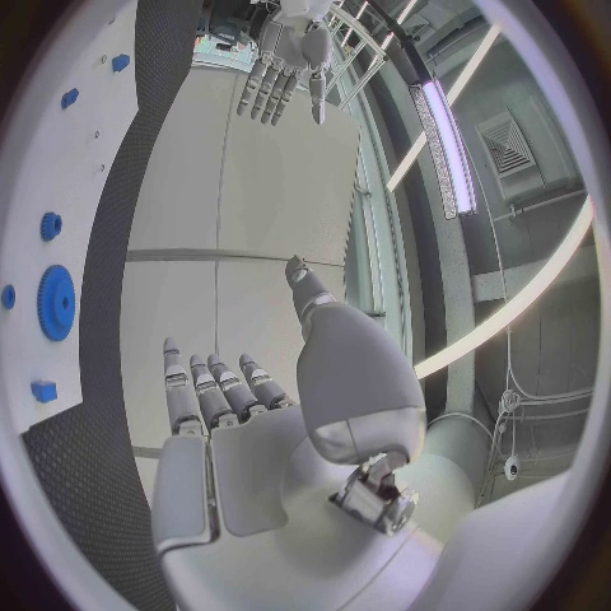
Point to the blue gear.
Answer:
[56,302]

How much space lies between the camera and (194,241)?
2.091ft

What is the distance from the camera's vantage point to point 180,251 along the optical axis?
2.003 feet
